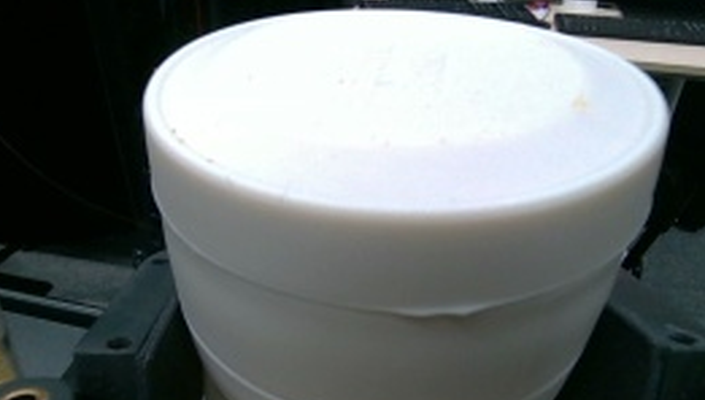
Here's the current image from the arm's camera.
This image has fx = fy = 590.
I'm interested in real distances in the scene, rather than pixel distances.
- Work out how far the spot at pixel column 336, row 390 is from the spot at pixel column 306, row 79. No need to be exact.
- 3 centimetres
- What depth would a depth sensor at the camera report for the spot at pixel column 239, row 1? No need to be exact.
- 193 centimetres
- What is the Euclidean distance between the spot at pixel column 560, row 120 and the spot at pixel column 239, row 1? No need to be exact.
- 201 centimetres
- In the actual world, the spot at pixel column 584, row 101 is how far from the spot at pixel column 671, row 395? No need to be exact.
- 4 centimetres
